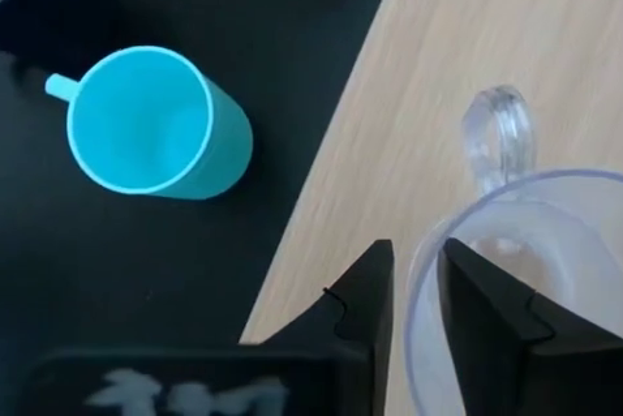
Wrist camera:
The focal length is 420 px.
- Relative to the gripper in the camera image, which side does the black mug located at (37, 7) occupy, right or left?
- left
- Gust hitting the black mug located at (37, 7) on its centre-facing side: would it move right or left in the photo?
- left
